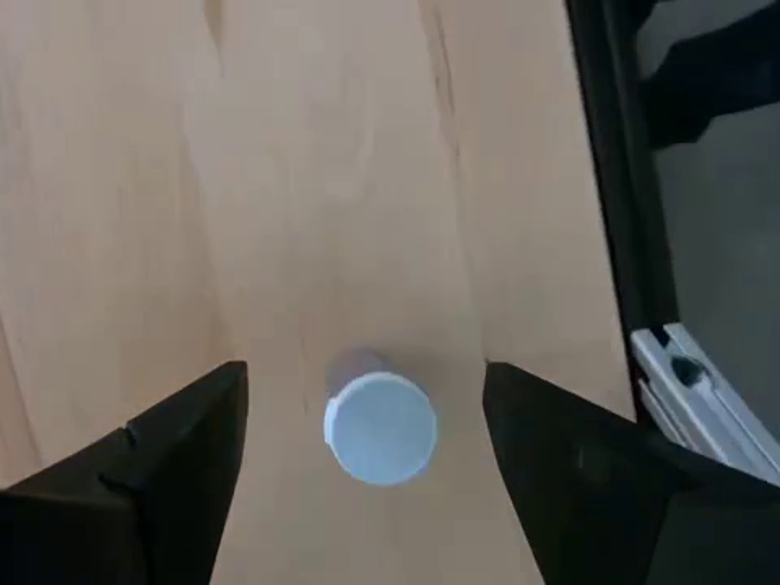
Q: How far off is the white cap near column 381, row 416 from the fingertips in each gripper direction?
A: Right: 0.003 metres / down: 0.018 metres / forward: 0.018 metres
